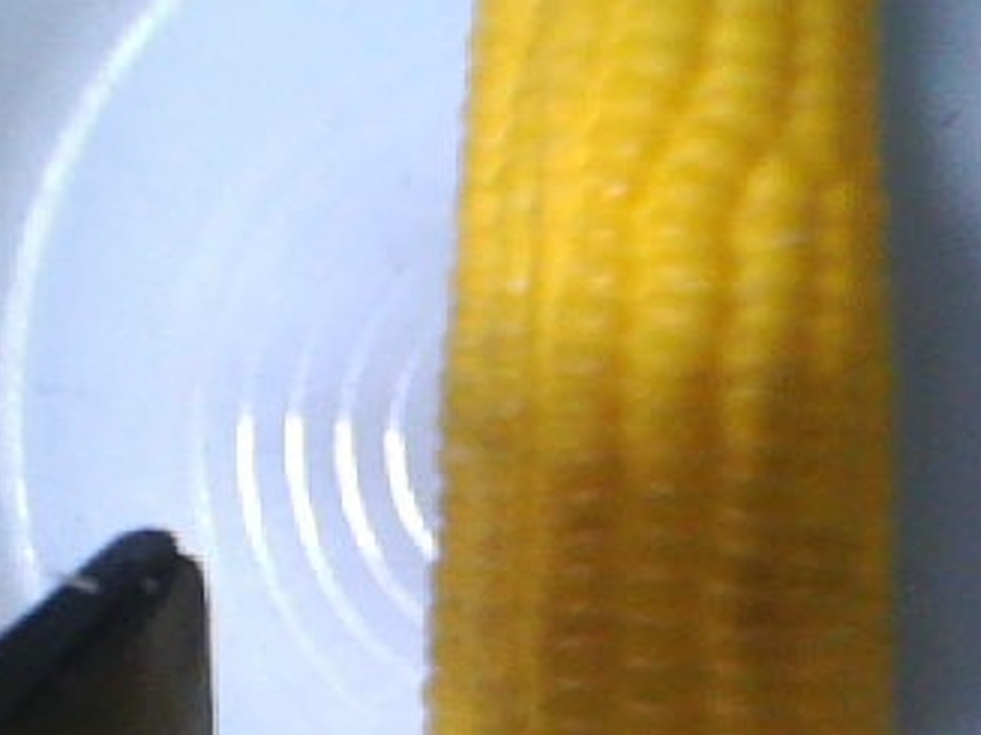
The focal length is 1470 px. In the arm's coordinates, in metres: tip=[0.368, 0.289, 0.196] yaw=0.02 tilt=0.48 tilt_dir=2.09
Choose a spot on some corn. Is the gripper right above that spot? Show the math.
Corn: at (658, 664)
Going straight down, the gripper lands at: (673, 590)
Gap right in the picture ~ -0.001 m
Gap up in the picture ~ -0.007 m
Picture right, in the arm's axes = (cos(yaw), sin(yaw)) = (cos(0.02), sin(0.02)) = (1.000, 0.020)
Picture up, in the arm's axes = (-sin(yaw), cos(yaw)) = (-0.020, 1.000)
Move = gap right * picture right + gap up * picture up = -0.001 * (1.000, 0.020) + (-0.007) * (-0.020, 1.000) = (-0.001, -0.007) m
Target = tip + move = (0.368, 0.289) + (-0.001, -0.007) = (0.367, 0.282) m
Length of the move = sqrt((-0.001)**2 + (-0.007)**2) = 0.007 m
Lined up (within 0.02 m)? 0.007 < 0.02, so yes
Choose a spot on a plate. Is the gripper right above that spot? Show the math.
Plate: at (139, 286)
Going straight down, the gripper lands at: (673, 590)
Gap right in the picture ~ -0.079 m
Gap up in the picture ~ 0.030 m
Picture right, in the arm's axes = (cos(yaw), sin(yaw)) = (cos(0.02), sin(0.02)) = (1.000, 0.020)
Picture up, in the arm's axes = (-sin(yaw), cos(yaw)) = (-0.020, 1.000)
Move = gap right * picture right + gap up * picture up = -0.079 * (1.000, 0.020) + 0.030 * (-0.020, 1.000) = (-0.080, 0.028) m
Target = tip + move = (0.368, 0.289) + (-0.080, 0.028) = (0.288, 0.317) m
Length of the move = sqrt((-0.080)**2 + 0.028**2) = 0.085 m
Lined up (within 0.02 m)? 0.085 >= 0.02, so no
